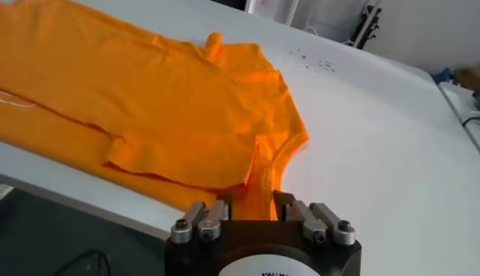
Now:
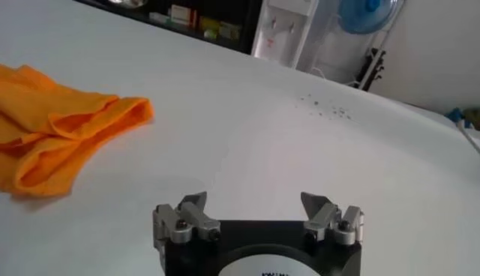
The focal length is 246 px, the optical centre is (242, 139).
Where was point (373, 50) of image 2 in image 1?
[368, 7]
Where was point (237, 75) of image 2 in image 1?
[230, 30]
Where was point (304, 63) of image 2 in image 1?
[298, 21]
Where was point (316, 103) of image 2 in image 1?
[303, 57]
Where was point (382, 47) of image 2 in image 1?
[377, 4]
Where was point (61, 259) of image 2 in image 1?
[92, 174]
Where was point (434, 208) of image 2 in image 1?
[399, 146]
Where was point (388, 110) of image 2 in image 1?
[372, 65]
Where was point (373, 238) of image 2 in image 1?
[344, 167]
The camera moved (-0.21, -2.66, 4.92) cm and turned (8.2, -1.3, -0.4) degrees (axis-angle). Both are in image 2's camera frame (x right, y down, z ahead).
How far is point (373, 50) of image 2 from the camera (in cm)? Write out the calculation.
In image 1: (368, 7)
Lens distortion: small
Without the rotation = (368, 7) rotated by (-8.2, 1.3, 0.4) degrees = (368, 49)
Disparity in x = 368 − 373 = -5 px, too small to triangulate
Estimated depth ≈ 165.0 cm
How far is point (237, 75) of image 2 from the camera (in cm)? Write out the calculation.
In image 1: (230, 30)
Lens distortion: small
Without the rotation = (230, 30) rotated by (-8.2, 1.3, 0.4) degrees = (237, 70)
Disparity in y = 70 − 75 = -5 px, too small to triangulate
Estimated depth ≈ 53.4 cm
